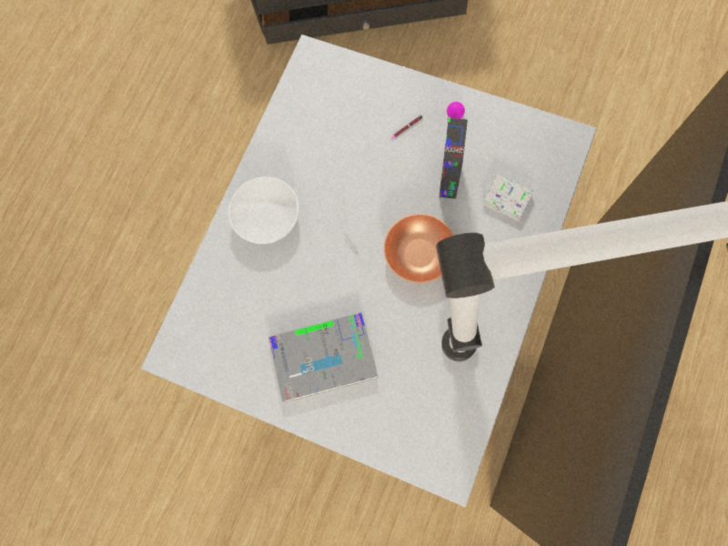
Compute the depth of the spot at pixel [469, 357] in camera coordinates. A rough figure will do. 1.3 m
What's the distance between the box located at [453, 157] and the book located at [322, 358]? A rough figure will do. 0.5 m
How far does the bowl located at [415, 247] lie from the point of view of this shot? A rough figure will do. 1.4 m
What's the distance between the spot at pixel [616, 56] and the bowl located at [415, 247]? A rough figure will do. 1.5 m
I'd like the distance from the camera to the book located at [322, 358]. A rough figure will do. 1.3 m
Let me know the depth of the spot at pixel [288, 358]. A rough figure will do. 1.4 m
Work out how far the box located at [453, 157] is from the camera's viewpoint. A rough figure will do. 1.3 m
